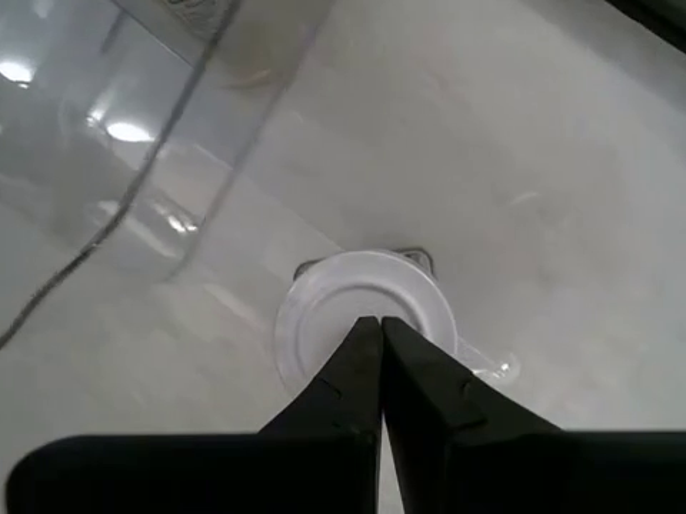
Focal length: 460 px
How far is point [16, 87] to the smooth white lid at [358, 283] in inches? Looks like 8.7 inches.
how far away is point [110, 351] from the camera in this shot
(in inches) The camera is 9.2 inches from point [110, 351].
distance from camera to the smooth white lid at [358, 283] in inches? I'd estimate 4.7 inches.
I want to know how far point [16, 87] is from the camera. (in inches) Point [16, 87] sits about 9.0 inches away.
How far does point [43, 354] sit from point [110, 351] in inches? Roughly 1.5 inches.
